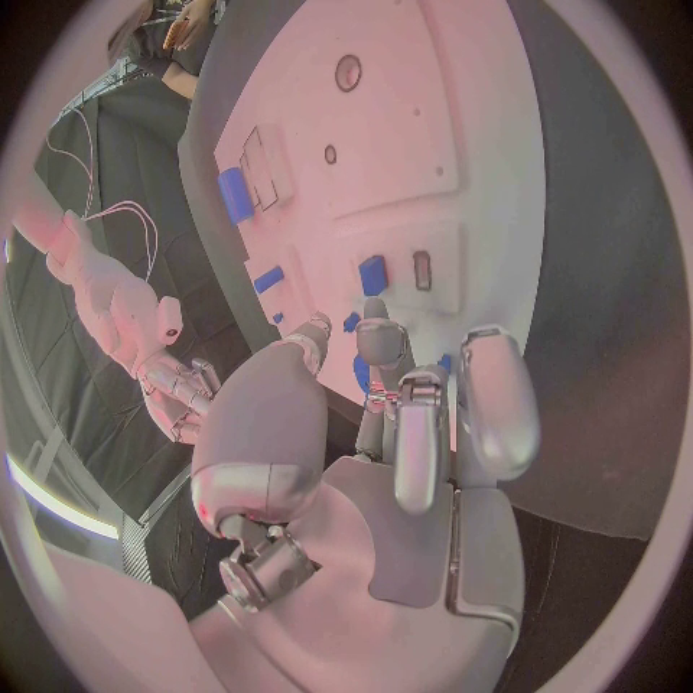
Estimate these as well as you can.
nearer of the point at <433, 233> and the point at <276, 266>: the point at <433, 233>
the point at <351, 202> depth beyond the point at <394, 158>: 4 cm
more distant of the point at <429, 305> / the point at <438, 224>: the point at <429, 305>
